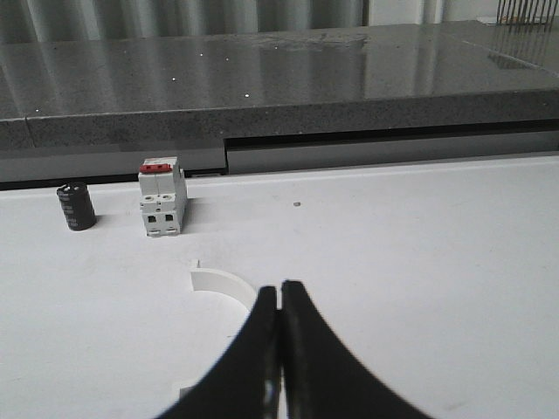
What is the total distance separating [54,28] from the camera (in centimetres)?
101.3

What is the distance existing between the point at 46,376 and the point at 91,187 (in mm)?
303

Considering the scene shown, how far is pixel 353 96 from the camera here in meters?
0.547

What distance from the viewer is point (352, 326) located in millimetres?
340

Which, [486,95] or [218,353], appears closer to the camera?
[218,353]

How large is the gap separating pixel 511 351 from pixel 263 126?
1.161 feet

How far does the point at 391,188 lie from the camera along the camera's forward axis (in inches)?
21.01

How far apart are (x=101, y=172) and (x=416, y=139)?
1.394 feet

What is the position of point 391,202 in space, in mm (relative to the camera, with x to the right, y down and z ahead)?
(135, 4, 504)

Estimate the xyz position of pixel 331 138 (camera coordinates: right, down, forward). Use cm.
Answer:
(7.4, -8.3, 58.1)

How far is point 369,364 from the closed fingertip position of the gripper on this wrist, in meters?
0.219

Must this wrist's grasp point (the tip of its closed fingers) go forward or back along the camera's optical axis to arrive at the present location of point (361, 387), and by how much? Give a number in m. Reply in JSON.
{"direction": "back", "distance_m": 0.049}

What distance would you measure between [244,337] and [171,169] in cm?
38.1

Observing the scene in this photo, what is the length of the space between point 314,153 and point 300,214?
0.394 ft

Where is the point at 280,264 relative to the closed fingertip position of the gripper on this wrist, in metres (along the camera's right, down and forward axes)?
(0.001, 0.030, 0.297)

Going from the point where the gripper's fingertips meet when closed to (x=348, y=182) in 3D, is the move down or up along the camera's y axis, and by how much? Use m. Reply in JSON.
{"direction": "up", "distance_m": 0.053}

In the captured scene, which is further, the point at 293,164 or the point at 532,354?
the point at 293,164

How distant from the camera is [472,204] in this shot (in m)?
0.494

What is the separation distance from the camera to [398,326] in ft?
1.110

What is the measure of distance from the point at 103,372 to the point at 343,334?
17.9 cm

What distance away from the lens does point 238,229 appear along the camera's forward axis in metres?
0.469

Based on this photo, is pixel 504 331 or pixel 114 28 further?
pixel 114 28

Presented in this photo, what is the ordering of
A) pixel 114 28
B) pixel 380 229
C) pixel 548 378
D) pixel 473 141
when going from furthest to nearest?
1. pixel 114 28
2. pixel 473 141
3. pixel 380 229
4. pixel 548 378

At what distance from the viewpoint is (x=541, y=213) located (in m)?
0.474

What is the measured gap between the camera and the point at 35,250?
449 millimetres

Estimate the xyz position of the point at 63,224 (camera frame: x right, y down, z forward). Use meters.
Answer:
(-0.241, 0.029, 0.489)

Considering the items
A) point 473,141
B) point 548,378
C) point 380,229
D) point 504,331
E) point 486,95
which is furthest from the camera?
point 473,141
